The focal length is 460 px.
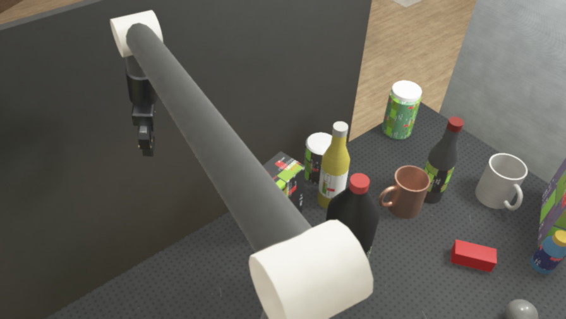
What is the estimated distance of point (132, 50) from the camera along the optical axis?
64.3cm

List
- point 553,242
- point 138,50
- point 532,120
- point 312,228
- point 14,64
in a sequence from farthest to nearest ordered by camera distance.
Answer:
point 532,120, point 553,242, point 14,64, point 138,50, point 312,228

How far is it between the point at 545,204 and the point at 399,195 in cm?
35.3

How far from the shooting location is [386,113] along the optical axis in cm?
122.7

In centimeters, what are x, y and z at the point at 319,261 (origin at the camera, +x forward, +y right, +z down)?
(28.5, 2.3, 6.3)

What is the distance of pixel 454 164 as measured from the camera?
101.2 cm

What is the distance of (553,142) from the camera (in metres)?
1.269

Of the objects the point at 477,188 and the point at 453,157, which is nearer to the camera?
the point at 453,157

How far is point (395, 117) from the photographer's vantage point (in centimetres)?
120.0

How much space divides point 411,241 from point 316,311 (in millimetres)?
791

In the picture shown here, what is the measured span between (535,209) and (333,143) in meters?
0.533

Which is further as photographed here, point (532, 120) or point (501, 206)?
point (532, 120)

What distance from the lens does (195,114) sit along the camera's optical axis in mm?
452

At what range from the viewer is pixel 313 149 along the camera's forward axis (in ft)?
3.481

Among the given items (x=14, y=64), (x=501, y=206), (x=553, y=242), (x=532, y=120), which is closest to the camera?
(x=14, y=64)

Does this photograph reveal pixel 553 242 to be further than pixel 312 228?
Yes

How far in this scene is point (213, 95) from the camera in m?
1.177

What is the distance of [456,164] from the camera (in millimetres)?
1192

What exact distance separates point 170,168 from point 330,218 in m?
0.601

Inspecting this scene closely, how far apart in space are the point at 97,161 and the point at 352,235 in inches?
35.49

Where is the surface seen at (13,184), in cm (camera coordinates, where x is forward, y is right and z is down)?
(96.2, -55.9, 5.2)

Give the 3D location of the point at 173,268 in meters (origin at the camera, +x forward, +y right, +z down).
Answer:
(0.963, -0.227, 0.226)

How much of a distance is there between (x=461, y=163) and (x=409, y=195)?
269 millimetres
